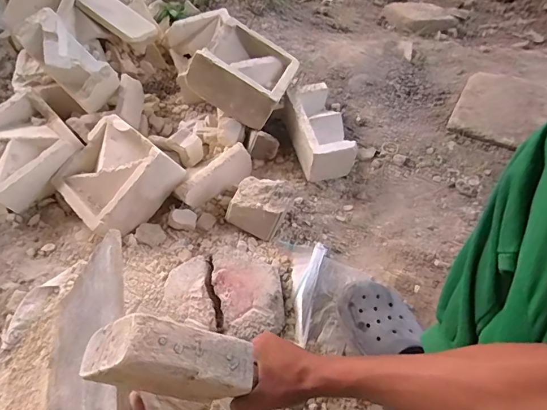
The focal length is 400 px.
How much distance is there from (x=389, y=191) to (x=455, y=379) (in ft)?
1.763

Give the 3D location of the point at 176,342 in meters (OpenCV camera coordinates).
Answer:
(-0.089, 0.126, 0.363)

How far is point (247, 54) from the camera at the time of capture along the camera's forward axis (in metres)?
0.924

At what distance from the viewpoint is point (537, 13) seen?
1532mm

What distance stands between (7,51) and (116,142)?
0.627m

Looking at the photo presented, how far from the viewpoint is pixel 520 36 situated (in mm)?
1443

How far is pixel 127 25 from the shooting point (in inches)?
38.67

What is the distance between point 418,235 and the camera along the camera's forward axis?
2.655 feet

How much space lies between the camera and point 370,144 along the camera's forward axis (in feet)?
3.047

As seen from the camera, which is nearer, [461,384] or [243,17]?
[461,384]

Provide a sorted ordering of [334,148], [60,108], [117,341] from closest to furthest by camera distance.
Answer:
[117,341] → [334,148] → [60,108]

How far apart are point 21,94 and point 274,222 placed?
0.625 meters

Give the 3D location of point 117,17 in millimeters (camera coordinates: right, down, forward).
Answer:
(-384, -463, 967)

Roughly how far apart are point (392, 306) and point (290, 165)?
397 millimetres

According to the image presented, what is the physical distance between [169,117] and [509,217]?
2.693 ft

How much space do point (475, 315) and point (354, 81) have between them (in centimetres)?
72.3

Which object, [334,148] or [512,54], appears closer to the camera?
[334,148]

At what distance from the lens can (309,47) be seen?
1.114 metres

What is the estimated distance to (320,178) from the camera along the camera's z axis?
88.4 cm

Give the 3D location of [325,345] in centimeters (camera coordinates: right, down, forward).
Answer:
(9.0, 24.3, 69.3)

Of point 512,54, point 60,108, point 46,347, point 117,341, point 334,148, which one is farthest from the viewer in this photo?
point 512,54

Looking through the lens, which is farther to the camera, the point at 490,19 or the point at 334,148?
the point at 490,19

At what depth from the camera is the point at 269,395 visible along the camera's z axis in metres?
0.427
